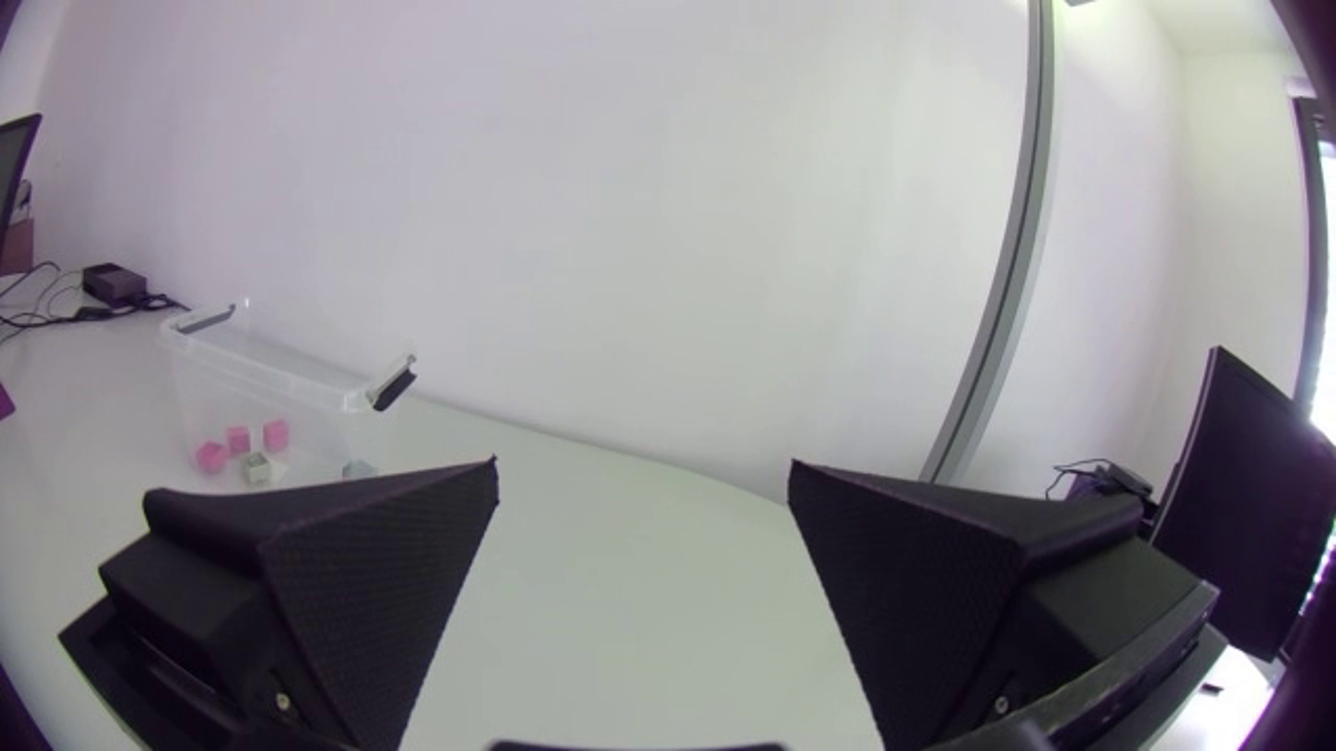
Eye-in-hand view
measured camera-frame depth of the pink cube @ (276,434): 335 millimeters.
